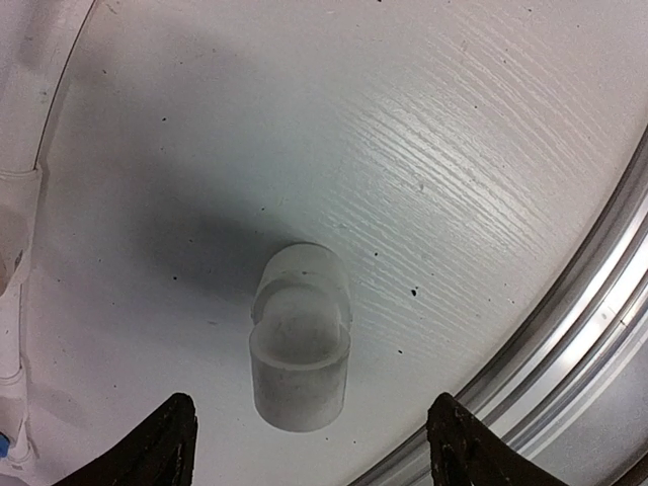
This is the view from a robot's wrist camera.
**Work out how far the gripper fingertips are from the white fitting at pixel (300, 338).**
0.9 inches

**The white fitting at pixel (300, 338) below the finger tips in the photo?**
no

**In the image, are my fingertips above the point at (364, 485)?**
yes

